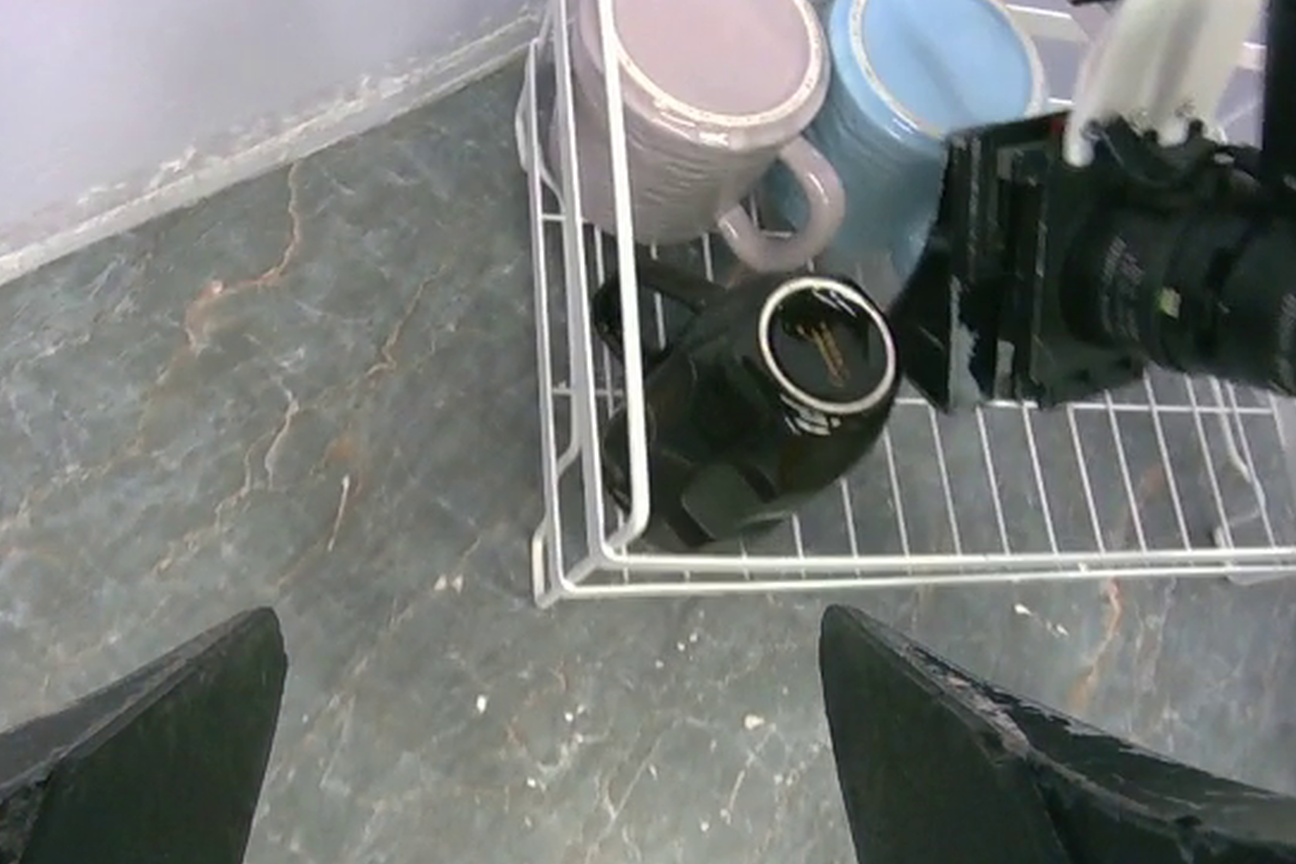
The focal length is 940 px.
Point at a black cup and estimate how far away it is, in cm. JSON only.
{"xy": [772, 390], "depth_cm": 28.7}
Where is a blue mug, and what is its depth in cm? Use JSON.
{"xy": [936, 60], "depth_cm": 37.8}
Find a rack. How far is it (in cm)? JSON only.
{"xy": [1163, 478], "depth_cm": 51.4}
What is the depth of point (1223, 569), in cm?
49.7
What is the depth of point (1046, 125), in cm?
29.9
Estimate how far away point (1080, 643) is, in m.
0.47
